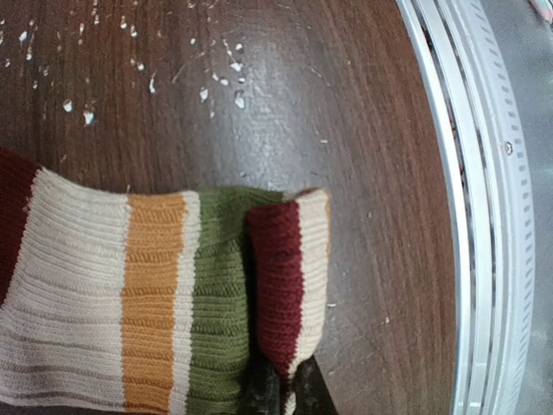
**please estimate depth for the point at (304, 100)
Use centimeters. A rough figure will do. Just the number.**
11

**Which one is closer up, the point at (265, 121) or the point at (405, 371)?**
point at (265, 121)

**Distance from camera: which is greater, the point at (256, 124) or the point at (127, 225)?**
point at (256, 124)

